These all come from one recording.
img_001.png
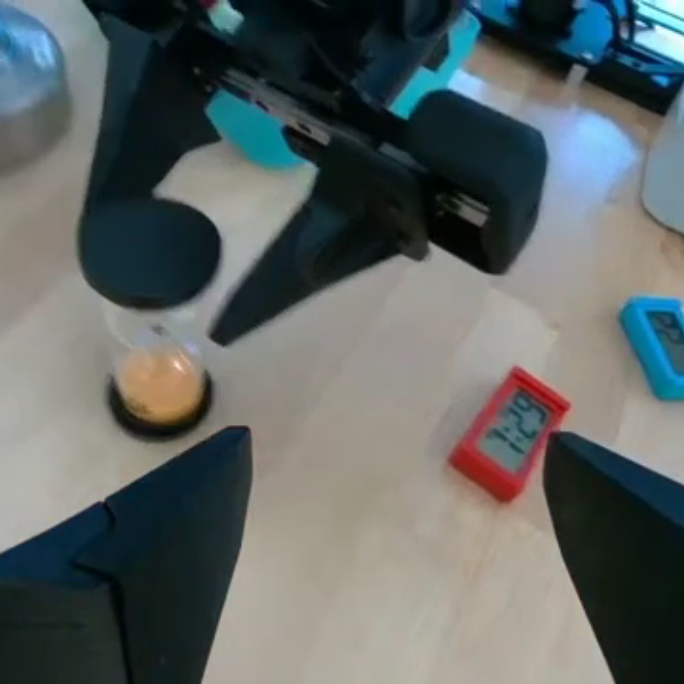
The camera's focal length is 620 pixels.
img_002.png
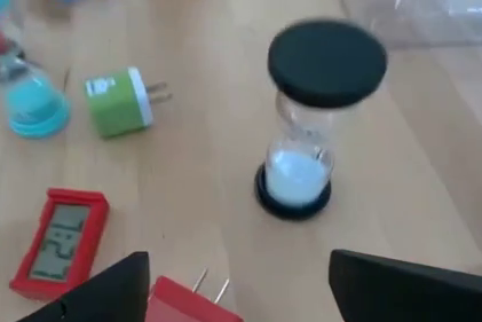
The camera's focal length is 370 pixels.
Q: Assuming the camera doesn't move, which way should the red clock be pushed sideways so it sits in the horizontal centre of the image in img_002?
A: right
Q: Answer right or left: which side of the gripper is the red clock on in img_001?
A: right
